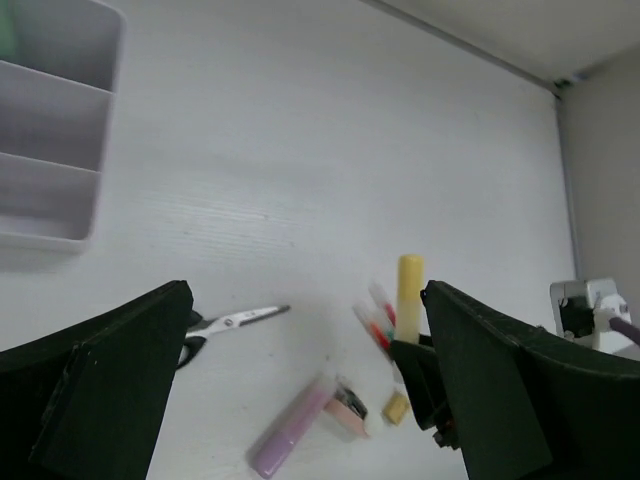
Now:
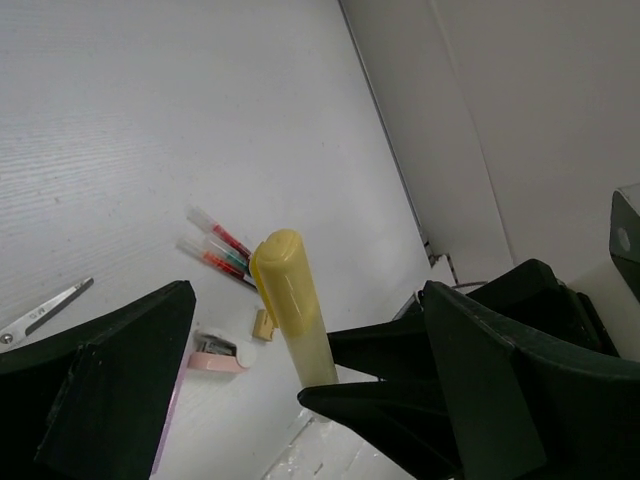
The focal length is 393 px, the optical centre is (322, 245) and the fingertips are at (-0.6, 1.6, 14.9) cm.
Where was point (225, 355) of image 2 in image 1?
[355, 414]
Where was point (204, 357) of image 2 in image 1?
[339, 407]
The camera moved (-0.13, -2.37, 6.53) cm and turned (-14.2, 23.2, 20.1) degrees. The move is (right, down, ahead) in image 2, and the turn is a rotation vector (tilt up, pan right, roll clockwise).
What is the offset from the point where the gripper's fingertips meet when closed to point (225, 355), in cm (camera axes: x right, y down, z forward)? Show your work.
Same point in image 1: (355, 414)
Lens distortion: small
With the camera's turn undone = (355, 414) rotated by (14.2, -23.2, -20.1) degrees = (236, 318)
Disparity in y = 318 − 355 = -37 px
Pixels from centre = 318 − 245 = 73 px
Depth = (focal length × move down − pixels from centre × move ahead) ÷ disparity = (393 × (-2.37) − 73 × 6.53) ÷ (-37) = (-931.41 − 476.69) ÷ (-37) = -1408.1 ÷ (-37) = 38.1 cm
Right of the camera = (x − centre x) × depth ÷ focal length = (225 − 322) × 38.1 ÷ 393 = -9.4 cm
Down from the camera = (y − centre y) × depth ÷ focal length = (355 − 245) × 38.1 ÷ 393 = 10.7 cm
From the fingertips = (right, down, depth) − fingertips = (-9.4, 10.7, 38.1) − (-0.6, 1.6, 14.9) = (-8.8, 9.1, 23.2) cm
Between the fingers? no
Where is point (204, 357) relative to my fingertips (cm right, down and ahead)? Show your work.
Same point in image 1: (339, 407)
Lens distortion: small
With the camera's turn undone = (339, 407) rotated by (14.2, -23.2, -20.1) degrees = (219, 319)
Disparity in y = 319 − 357 = -38 px
Pixels from centre = 319 − 245 = 74 px
Depth = (focal length × move down − pixels from centre × move ahead) ÷ disparity = (393 × (-2.37) − 74 × 6.53) ÷ (-38) = (-931.41 − 483.22) ÷ (-38) = -1414.63 ÷ (-38) = 37.2 cm
Right of the camera ≈ -11.3 cm
Down from the camera ≈ 10.6 cm
From the fingertips = (right, down, depth) − fingertips = (-11.3, 10.6, 37.2) − (-0.6, 1.6, 14.9) = (-10.7, 9.0, 22.3) cm
Between the fingers? no
